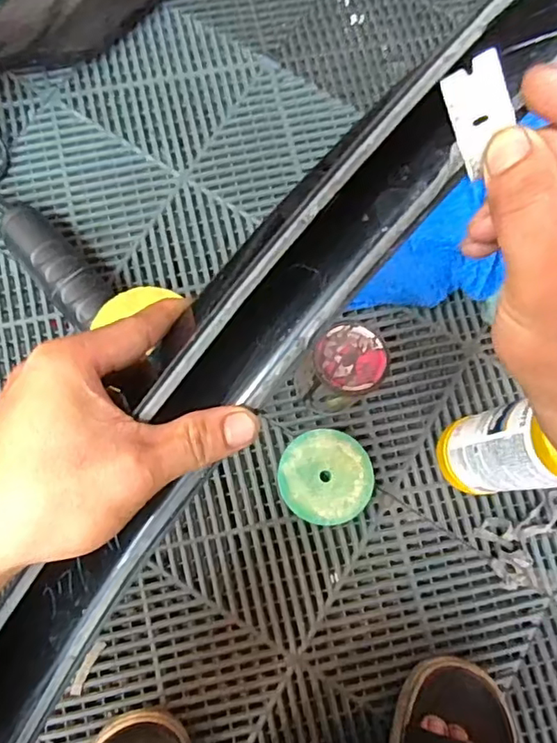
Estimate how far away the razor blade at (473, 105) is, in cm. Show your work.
Endpoints: (452, 73), (481, 176)
Real size ≈ 4.1 cm
Size in pixels = √((481 - 452)² + (176 - 73)²) = 107 px
Focal length ≈ 550 px
Distance = focal length × real size / size in pixels = 550 × 4.1 / 107 = 21.1 cm
